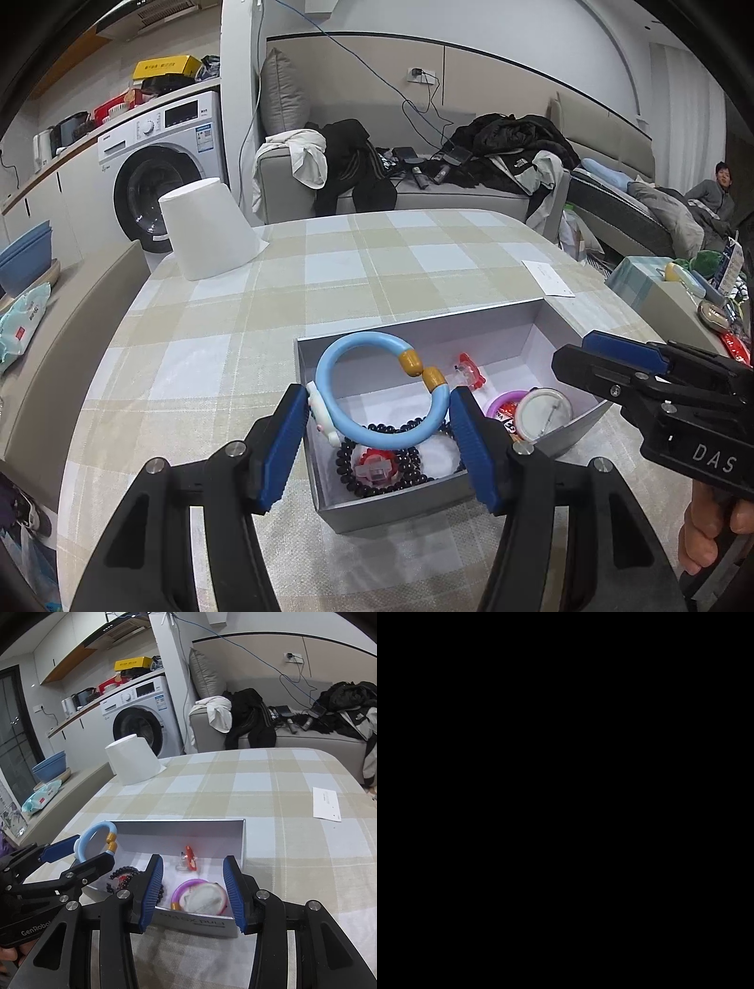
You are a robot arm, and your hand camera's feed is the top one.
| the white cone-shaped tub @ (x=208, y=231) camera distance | 306 mm |
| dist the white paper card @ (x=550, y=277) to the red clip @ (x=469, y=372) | 244 mm |
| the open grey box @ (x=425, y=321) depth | 182 mm |
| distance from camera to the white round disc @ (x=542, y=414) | 160 mm |
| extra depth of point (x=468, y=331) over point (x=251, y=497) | 136 mm |
